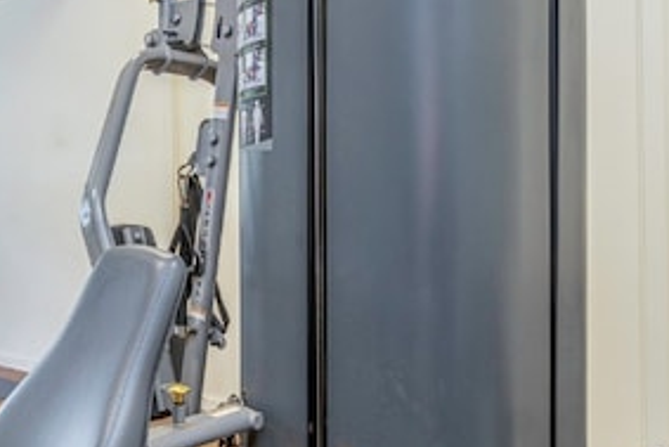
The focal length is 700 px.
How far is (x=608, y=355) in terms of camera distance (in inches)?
110

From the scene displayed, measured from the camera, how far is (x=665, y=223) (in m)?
2.75

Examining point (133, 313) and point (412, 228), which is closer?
point (133, 313)

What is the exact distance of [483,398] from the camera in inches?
43.9

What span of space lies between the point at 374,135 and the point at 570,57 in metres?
0.37

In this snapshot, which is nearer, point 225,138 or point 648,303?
point 225,138

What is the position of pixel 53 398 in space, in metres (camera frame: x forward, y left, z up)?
(0.86, 0.37, -0.23)

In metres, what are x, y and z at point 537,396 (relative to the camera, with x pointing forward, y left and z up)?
(1.19, -0.31, -0.28)

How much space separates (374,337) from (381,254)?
0.44ft

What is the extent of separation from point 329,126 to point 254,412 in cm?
53

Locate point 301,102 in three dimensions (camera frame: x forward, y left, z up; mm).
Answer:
(1247, 65, 209)

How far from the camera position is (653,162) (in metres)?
2.75

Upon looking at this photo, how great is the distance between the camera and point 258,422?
126 cm

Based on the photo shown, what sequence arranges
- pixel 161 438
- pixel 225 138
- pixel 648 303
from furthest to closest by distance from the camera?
1. pixel 648 303
2. pixel 225 138
3. pixel 161 438

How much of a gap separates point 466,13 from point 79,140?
138 inches

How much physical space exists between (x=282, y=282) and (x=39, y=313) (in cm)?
359

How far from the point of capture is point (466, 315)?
43.8 inches

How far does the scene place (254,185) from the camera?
129 centimetres

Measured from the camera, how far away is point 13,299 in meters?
4.42

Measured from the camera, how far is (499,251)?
1.13m

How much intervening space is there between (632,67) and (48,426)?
2.51 metres

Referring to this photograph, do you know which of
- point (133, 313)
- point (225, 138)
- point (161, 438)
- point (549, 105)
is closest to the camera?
point (133, 313)

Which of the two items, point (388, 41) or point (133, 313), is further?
point (388, 41)
